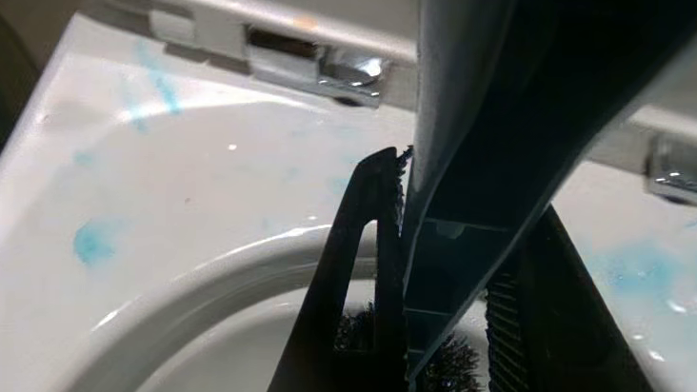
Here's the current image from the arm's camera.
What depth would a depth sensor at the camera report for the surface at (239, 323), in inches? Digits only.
11
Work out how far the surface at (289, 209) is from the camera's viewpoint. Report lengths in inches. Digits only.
10
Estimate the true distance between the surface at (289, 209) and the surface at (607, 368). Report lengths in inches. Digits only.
7
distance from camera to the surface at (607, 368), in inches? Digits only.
3
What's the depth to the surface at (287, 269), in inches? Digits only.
10
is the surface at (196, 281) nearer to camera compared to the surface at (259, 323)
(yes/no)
Yes
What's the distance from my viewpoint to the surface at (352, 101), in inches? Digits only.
10
